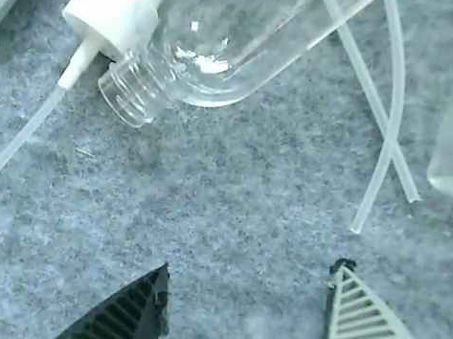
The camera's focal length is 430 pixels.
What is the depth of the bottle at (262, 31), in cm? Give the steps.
Actual size ≈ 8.0 cm
Endpoints: (109, 69), (365, 6)
Size in the image = sqrt((365 - 109)^2 + (69 - 6)^2) = 264 px
Depth = focal length * actual size / size in the image = 430 * 8.0 / 264 = 13.0 cm
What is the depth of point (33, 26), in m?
0.145
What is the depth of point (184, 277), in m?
0.135
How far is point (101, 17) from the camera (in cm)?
11.9
